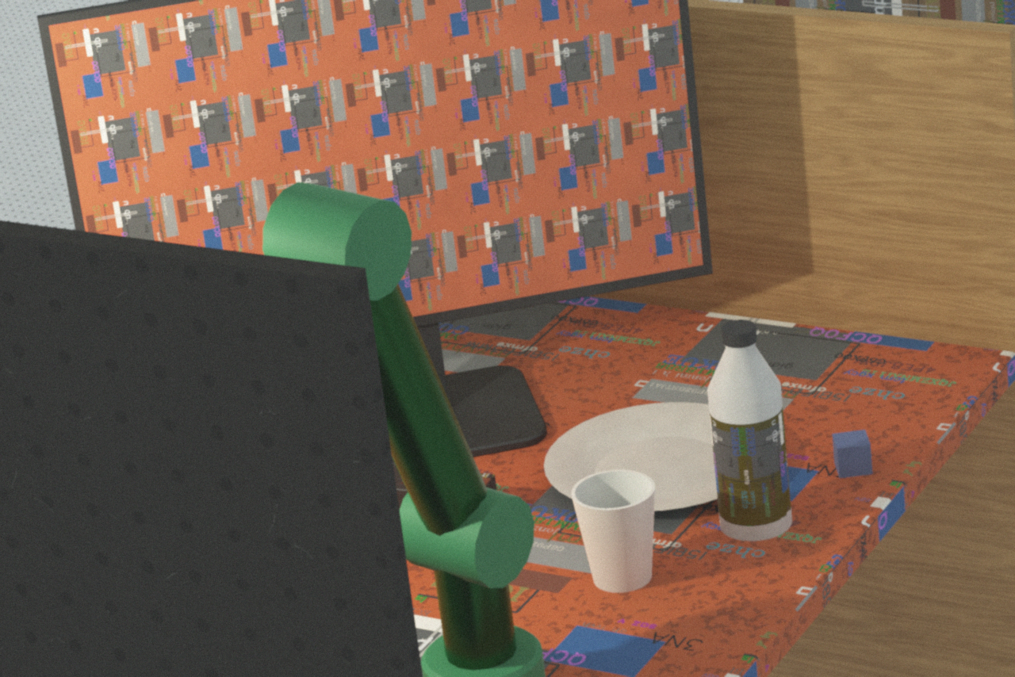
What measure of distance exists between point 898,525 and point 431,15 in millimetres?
752

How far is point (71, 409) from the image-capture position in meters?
2.291

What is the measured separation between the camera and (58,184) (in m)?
6.018

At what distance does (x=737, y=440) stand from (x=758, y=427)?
0.85 inches

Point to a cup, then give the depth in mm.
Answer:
[617, 527], 2865 mm

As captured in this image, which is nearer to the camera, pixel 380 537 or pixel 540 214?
pixel 380 537

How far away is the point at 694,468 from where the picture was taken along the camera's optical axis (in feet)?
10.120

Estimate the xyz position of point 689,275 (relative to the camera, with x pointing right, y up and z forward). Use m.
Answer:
(0.175, 0.061, 3.215)

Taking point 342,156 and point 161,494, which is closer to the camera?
point 161,494

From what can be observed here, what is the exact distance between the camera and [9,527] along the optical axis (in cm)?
237.3

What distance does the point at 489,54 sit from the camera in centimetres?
308.4

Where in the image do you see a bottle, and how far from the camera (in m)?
[748, 440], 2.915 m

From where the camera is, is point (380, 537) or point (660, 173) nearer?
point (380, 537)

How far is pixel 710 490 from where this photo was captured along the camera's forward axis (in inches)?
119.27

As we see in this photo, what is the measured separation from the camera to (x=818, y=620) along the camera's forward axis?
11.471 ft

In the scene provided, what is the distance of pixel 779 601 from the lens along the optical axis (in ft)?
9.382

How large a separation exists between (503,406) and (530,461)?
4.15 inches

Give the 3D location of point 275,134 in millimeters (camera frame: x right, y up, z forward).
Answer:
(-213, 188, 3077)

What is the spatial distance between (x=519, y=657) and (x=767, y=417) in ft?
1.082
